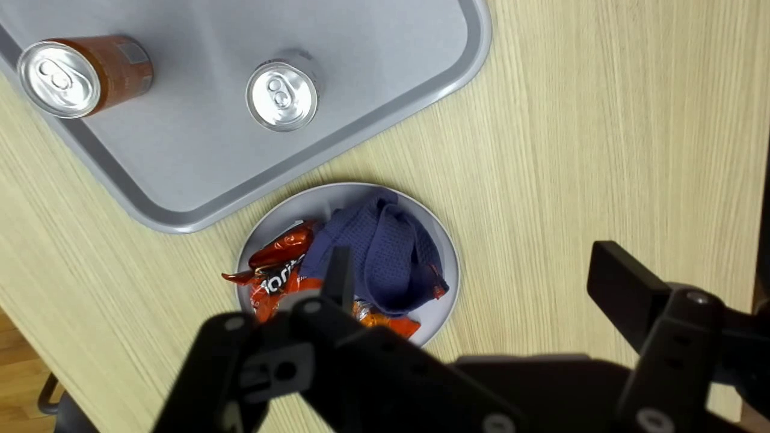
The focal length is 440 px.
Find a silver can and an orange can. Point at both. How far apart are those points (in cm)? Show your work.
Silver can: pixel (283, 97), depth ≈ 33.9 cm
Orange can: pixel (115, 72), depth ≈ 34.3 cm
Difference across the image ≈ 13.3 cm
Depth difference = 34.3 - 33.9 = 0.4 cm
Distance = √(difference across the image² + depth difference²) = √(13.3² + 0.4²) = 13.3 cm
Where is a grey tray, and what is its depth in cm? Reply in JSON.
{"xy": [192, 151], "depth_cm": 45.2}
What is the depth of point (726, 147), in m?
0.514
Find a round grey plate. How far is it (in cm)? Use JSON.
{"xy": [316, 201], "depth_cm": 48.4}
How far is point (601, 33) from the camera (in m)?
0.448
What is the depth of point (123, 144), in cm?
44.1
